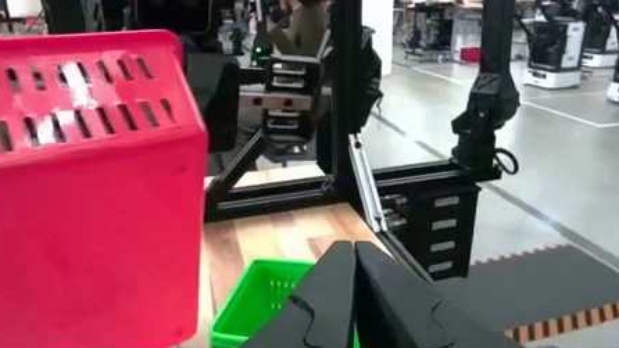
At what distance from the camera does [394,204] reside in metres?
0.749

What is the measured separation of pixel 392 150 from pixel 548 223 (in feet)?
3.948

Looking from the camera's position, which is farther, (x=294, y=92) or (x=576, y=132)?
(x=576, y=132)

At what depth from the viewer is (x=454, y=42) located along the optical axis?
560.2 cm

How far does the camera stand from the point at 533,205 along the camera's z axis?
8.685 ft

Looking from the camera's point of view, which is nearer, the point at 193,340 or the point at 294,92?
the point at 294,92

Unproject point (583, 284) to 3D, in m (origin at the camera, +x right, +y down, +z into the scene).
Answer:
(1.194, 0.483, 1.907)

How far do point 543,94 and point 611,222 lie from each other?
3164 millimetres

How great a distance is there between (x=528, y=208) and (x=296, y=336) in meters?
2.865

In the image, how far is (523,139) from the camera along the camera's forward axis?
3768 millimetres

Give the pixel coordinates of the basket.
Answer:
[36,196]

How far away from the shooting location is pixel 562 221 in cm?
245.3

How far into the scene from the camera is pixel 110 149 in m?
0.135

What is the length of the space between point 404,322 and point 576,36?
5638 millimetres

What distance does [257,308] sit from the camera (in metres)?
0.426

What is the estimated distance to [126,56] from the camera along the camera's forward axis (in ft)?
0.509

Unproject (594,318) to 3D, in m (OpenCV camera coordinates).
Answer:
(1.119, 0.566, 1.711)

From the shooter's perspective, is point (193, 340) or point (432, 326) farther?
point (193, 340)
